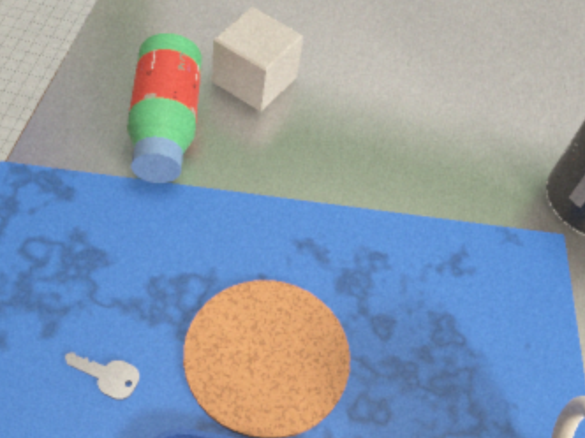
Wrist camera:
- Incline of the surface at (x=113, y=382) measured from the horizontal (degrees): 0
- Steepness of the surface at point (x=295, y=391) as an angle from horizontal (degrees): 0
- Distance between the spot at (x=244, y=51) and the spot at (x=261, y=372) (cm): 20.9
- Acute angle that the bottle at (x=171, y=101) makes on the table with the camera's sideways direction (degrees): 90
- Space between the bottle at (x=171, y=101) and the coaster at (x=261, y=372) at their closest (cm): 7.8
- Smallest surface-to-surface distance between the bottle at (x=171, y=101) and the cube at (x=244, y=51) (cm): 0.7
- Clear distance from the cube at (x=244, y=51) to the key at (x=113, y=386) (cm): 20.0
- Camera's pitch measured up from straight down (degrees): 34
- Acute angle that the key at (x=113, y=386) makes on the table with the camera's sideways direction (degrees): 23
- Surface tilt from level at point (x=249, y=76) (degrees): 90
